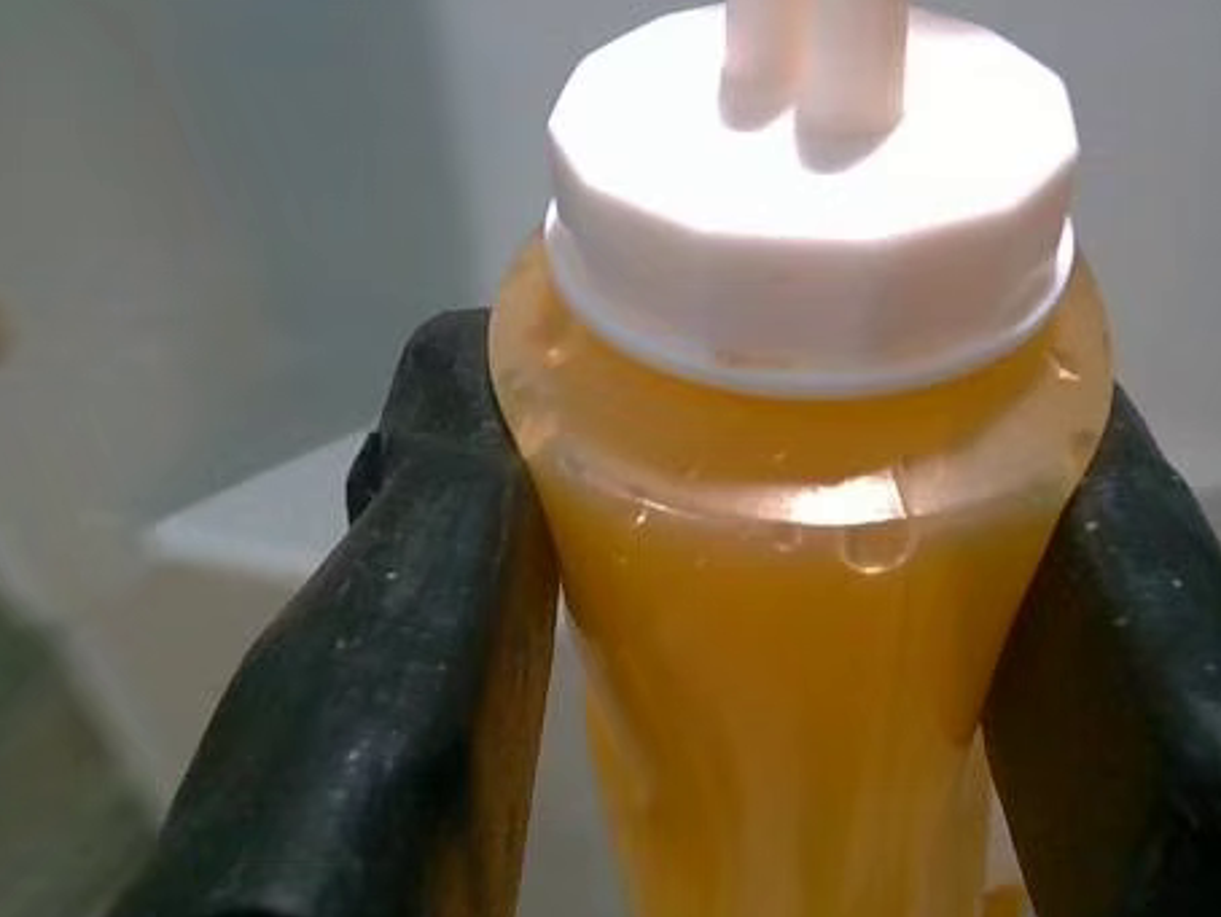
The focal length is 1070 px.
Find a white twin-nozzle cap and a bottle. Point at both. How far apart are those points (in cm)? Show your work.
White twin-nozzle cap: pixel (813, 173), depth ≈ 6.1 cm
Bottle: pixel (800, 334), depth ≈ 6.1 cm
Offset in the image plane ≈ 0.9 cm
Depth offset = 6.1 - 6.1 = 0.0 cm
Straight-line distance = √(offset in the image plane² + depth offset²) = √(0.9² + 0.0²) = 0.9 cm
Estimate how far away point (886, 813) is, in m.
0.078
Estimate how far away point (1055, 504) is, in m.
0.066
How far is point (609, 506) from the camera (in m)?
0.066
